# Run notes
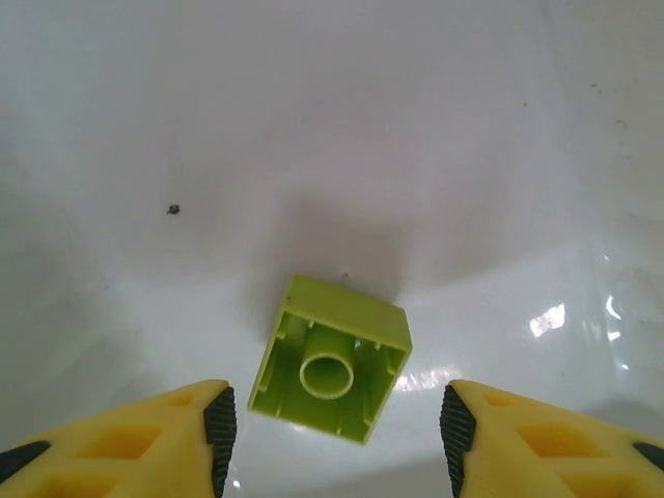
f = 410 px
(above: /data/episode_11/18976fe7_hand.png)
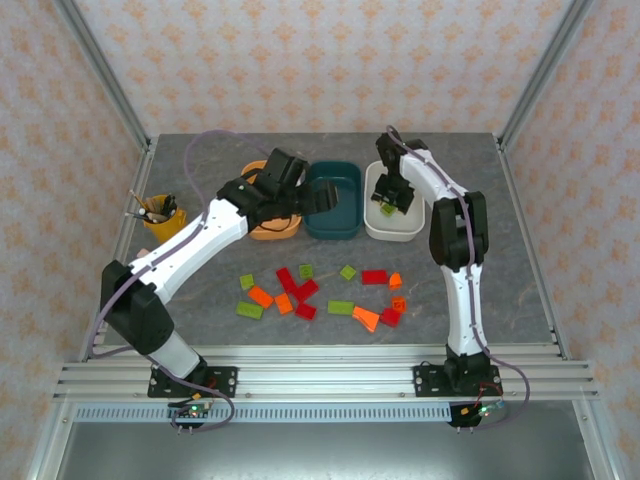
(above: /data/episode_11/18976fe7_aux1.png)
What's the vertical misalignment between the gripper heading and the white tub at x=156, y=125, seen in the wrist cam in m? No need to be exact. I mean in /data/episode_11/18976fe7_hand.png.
up 0.06 m

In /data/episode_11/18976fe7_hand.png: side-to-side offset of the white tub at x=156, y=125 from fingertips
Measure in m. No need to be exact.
left 0.04 m

